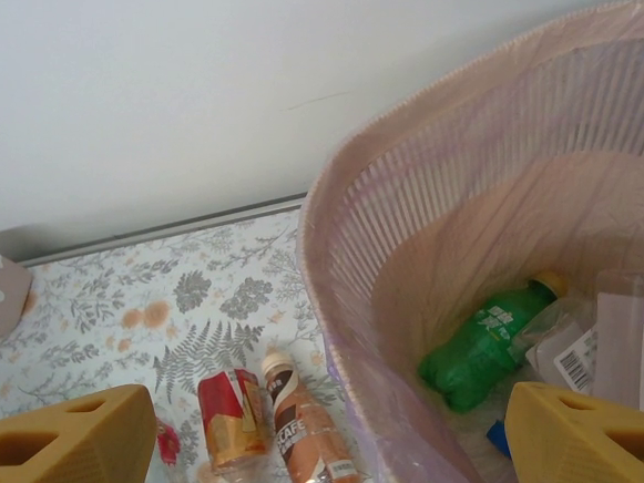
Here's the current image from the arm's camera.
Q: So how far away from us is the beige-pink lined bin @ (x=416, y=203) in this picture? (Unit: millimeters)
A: Roughly 296 mm from the viewpoint.
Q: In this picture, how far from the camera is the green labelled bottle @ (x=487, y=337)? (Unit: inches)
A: Maybe 15.2 in.
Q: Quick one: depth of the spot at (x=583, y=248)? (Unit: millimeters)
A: The depth is 379 mm.
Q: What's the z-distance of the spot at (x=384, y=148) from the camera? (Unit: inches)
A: It's 9.9 in away.
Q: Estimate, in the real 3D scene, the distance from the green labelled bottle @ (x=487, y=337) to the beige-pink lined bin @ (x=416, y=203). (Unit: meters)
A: Looks like 0.167 m.
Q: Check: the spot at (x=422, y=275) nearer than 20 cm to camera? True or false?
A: False
